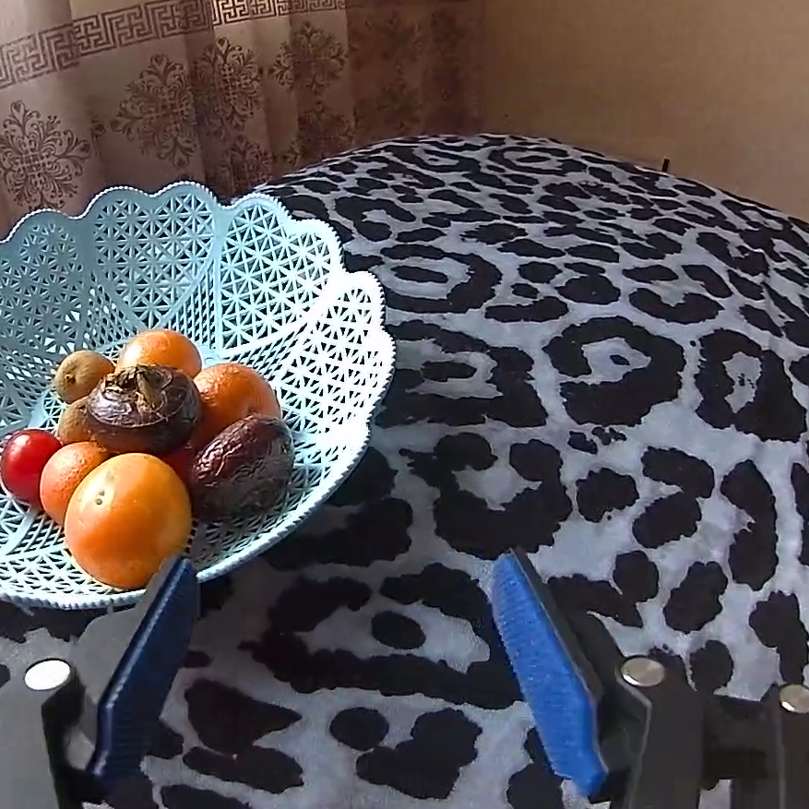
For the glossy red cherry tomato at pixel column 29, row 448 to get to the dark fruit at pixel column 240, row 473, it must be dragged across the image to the right.
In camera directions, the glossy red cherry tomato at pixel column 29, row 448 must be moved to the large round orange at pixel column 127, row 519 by 6.3 cm to the right, 1.6 cm down and 5.0 cm back.
